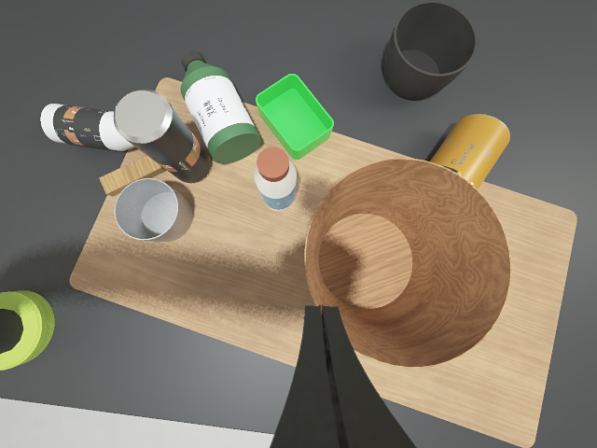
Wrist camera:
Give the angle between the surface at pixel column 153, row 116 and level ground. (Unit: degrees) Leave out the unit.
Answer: 0
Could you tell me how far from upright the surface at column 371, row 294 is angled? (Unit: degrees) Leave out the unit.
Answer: 90
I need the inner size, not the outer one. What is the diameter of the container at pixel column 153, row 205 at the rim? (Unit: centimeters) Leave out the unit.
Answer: 7.0
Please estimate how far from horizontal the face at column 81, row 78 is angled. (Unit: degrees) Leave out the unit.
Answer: 0
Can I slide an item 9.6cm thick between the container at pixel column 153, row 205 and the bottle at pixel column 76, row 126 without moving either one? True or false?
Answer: false
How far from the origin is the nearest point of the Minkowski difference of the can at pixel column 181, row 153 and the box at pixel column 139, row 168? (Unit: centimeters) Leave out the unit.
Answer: 1.0
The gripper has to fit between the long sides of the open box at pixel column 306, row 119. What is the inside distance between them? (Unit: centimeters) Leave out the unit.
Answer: 6.3
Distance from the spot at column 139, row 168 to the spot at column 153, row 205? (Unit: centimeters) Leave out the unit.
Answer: 5.2
